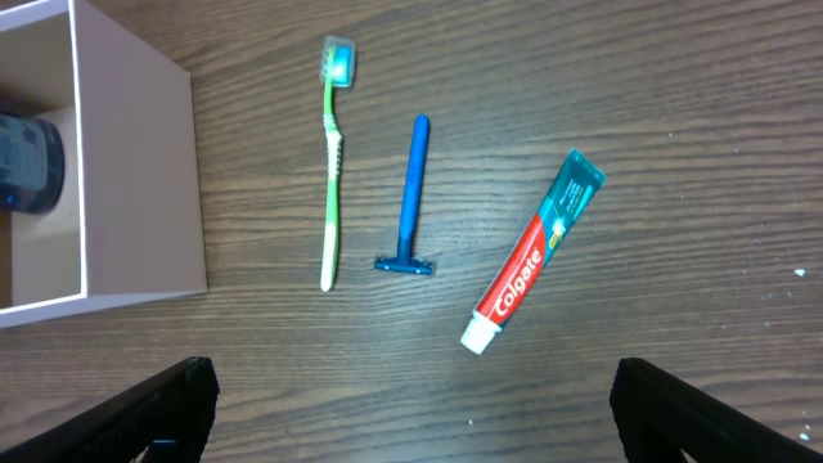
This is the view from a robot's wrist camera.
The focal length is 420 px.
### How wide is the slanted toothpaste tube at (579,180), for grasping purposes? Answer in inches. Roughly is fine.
1 inch

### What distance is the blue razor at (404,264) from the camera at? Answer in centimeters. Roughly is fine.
29 centimeters

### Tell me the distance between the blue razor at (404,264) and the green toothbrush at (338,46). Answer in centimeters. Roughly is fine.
17 centimeters

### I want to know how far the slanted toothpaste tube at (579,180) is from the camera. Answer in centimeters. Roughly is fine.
27 centimeters

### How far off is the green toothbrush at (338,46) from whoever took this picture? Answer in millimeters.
316 millimeters

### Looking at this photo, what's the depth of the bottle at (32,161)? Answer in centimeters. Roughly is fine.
33 centimeters

